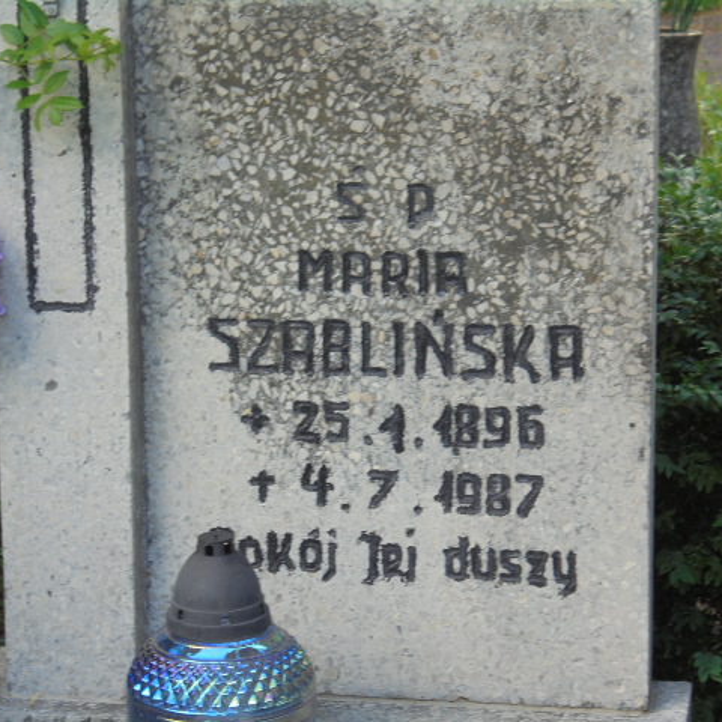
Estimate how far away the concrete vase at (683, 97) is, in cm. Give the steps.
Edges: (685, 31), (683, 162)
Actual size ≈ 20.8 cm
Size in the image = √((685 − 683)² + (162 − 31)²) = 131 px
Focal length ≈ 2970 px
Depth = focal length × actual size ÷ size in the image = 2970 × 20.8 ÷ 131 = 471.6 cm
